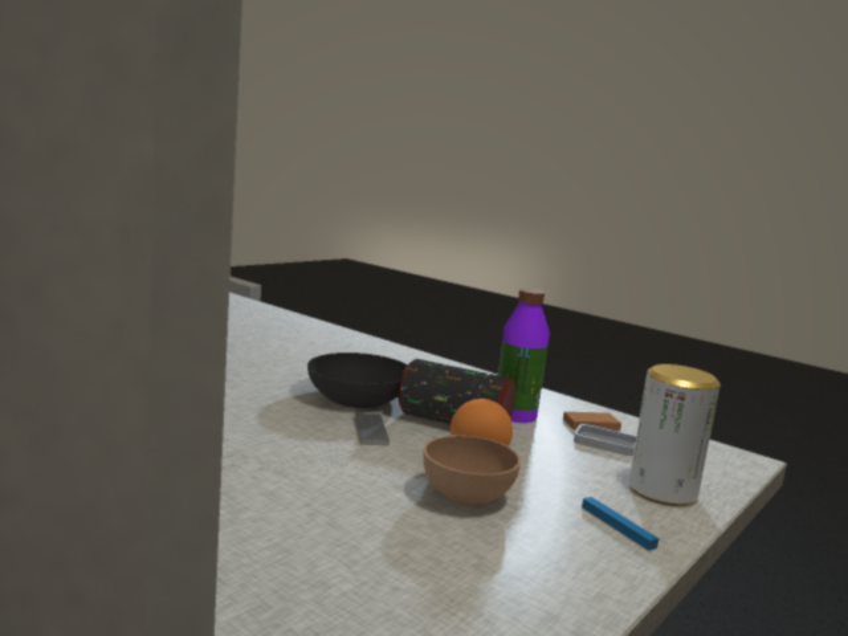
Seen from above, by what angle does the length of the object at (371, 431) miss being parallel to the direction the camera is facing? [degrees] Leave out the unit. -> 12
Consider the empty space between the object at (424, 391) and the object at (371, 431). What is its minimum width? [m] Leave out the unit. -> 0.024
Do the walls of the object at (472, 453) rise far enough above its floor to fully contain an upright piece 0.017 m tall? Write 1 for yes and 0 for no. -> 1
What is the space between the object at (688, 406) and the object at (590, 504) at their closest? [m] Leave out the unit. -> 0.061
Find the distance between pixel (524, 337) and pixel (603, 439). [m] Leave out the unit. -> 0.147
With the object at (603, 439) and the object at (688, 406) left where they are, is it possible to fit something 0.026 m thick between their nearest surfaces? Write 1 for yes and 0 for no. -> 1
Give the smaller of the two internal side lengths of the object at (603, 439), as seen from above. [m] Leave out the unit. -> 0.038
